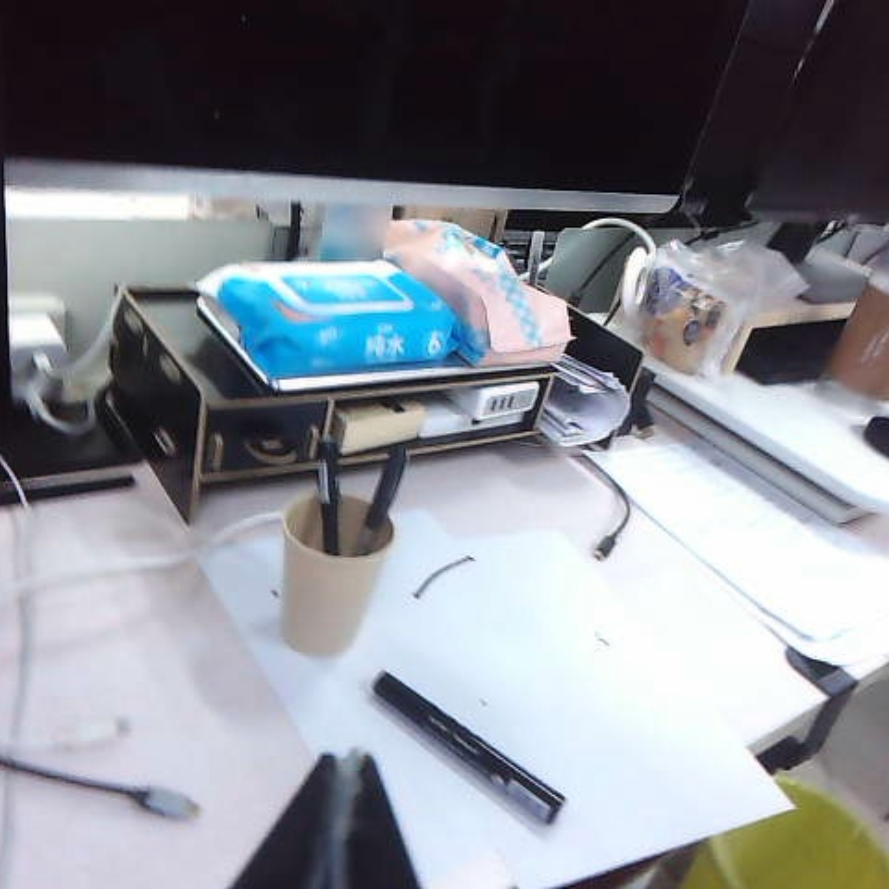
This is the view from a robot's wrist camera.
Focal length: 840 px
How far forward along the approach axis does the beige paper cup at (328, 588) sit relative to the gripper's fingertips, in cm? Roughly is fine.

Close to 36 centimeters.

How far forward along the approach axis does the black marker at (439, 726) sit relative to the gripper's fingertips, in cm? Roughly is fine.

Close to 31 centimeters.

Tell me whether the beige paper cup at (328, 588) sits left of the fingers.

yes

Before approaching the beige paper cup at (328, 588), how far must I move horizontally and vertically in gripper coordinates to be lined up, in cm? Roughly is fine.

It's 6 centimeters to the left and 26 centimeters down in the gripper's frame.

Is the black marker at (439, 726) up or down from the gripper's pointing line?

In the gripper's own frame, the vertical direction toward the black marker at (439, 726) is down.

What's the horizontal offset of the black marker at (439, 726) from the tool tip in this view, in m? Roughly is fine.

Just about 0.01 meters to the right.

